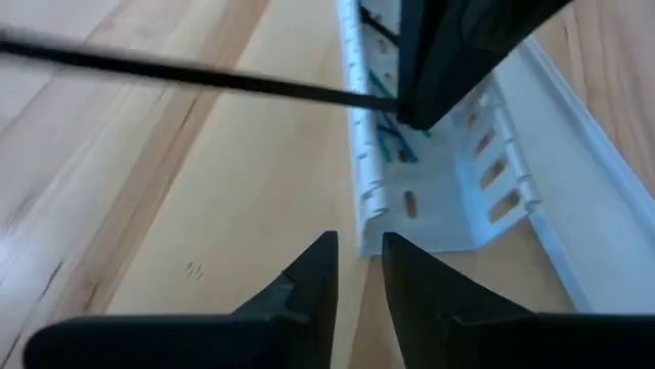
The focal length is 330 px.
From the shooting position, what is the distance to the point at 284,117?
0.565ft

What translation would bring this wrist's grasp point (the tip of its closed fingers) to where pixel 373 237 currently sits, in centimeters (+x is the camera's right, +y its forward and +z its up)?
(0.8, 3.1, -0.2)

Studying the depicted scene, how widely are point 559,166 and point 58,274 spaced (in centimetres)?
23.0

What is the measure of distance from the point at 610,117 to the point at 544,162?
54 mm

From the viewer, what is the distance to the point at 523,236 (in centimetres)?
14.6

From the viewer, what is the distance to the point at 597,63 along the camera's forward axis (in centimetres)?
19.6

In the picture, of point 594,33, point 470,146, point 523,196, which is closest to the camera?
point 523,196

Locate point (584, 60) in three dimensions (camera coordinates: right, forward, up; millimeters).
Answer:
(153, 197, 76)

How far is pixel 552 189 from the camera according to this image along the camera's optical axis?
15.6cm

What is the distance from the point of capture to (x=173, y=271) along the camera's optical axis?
0.443ft

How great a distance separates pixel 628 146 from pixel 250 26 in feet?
0.72

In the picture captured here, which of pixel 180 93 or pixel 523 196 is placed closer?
pixel 523 196

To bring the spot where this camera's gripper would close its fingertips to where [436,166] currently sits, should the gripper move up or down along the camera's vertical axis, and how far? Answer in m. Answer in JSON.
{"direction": "up", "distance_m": 0.029}

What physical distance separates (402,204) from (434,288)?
3.35 inches

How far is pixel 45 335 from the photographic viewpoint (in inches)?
1.37

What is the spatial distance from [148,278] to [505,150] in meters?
0.15

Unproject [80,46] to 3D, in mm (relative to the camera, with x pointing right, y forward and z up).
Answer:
(-146, 192, 82)

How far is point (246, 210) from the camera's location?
5.84 inches

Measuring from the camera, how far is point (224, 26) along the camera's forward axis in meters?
0.20

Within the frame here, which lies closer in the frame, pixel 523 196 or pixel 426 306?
pixel 426 306

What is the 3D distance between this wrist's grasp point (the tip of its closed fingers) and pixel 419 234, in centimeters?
4.5

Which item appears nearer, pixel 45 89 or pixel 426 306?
pixel 426 306

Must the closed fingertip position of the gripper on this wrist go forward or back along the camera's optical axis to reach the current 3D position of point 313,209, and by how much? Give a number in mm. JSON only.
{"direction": "forward", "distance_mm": 40}

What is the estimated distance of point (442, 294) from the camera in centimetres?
6.4

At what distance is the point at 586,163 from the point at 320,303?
16.8 centimetres

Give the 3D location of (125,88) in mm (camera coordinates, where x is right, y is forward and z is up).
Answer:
(-111, 178, 54)

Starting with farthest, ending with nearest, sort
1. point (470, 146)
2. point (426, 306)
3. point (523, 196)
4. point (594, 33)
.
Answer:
point (594, 33)
point (470, 146)
point (523, 196)
point (426, 306)
